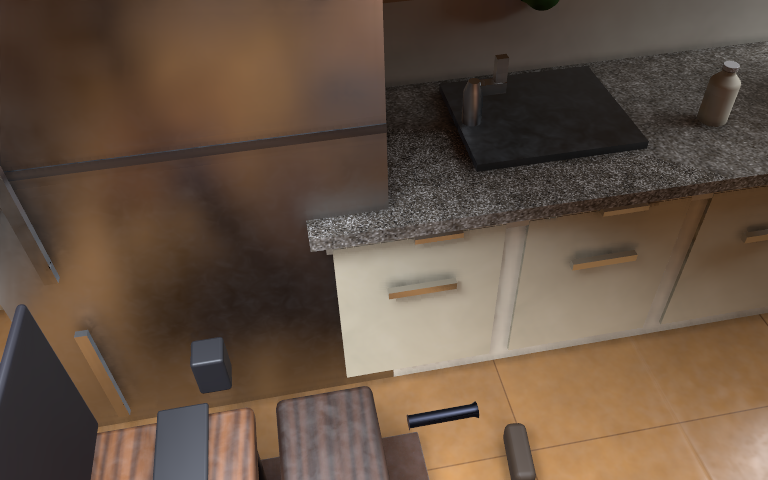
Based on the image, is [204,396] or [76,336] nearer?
[76,336]

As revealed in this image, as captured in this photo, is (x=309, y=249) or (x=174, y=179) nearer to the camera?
(x=174, y=179)

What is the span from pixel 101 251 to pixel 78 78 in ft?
1.905

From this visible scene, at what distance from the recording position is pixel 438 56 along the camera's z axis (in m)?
2.562

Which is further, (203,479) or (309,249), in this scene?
(309,249)

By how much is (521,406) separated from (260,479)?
1075mm

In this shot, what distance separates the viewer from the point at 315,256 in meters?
2.177

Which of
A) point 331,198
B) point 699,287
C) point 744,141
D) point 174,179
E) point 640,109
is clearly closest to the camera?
point 174,179

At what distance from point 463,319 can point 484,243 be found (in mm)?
394

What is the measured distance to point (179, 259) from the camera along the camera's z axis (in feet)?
6.819

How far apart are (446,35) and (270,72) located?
1019 millimetres

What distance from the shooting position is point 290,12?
63.16 inches

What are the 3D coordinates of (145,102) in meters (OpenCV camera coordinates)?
(-0.606, -0.349, 1.696)

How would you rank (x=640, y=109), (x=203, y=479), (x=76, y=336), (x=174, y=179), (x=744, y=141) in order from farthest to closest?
1. (x=640, y=109)
2. (x=744, y=141)
3. (x=76, y=336)
4. (x=174, y=179)
5. (x=203, y=479)

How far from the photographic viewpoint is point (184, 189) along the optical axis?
6.237 feet

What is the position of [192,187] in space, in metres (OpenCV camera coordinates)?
(-0.545, -0.149, 1.901)

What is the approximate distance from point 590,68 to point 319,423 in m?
1.733

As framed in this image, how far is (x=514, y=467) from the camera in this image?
230.9cm

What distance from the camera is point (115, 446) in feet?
5.840

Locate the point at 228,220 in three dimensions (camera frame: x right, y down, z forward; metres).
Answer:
(-0.468, -0.059, 2.008)

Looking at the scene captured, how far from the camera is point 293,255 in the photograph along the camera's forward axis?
7.073 feet

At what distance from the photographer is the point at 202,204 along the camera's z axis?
6.394ft

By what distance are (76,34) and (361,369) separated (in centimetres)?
158.7
